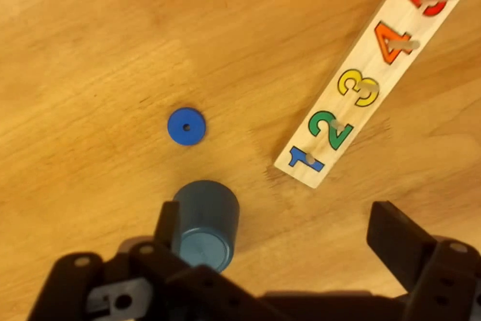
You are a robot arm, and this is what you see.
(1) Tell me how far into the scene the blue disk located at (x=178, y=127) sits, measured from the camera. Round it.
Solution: 35 centimeters.
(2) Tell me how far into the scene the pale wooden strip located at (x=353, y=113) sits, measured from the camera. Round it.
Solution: 35 centimeters.
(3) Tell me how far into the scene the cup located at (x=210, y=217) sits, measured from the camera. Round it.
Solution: 33 centimeters.
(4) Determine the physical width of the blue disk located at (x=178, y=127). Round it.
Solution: 4 centimeters.
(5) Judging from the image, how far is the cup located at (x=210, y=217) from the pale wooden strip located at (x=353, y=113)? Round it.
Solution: 17 centimeters.
